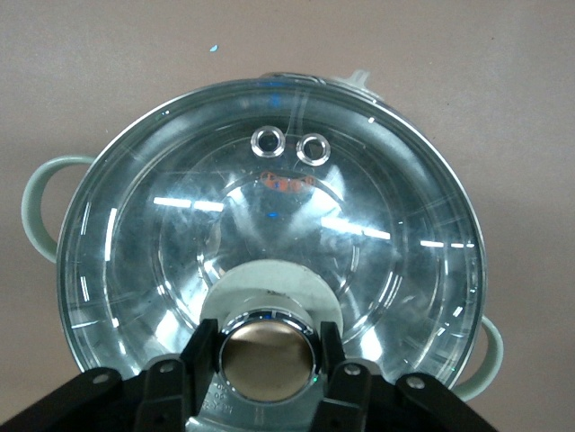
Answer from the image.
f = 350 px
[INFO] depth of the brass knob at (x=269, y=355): 13.6 cm
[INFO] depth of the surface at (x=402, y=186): 17.6 cm
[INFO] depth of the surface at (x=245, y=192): 18.0 cm
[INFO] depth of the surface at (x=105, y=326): 19.4 cm
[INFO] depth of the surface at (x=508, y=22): 28.7 cm
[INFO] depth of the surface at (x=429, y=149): 16.4 cm
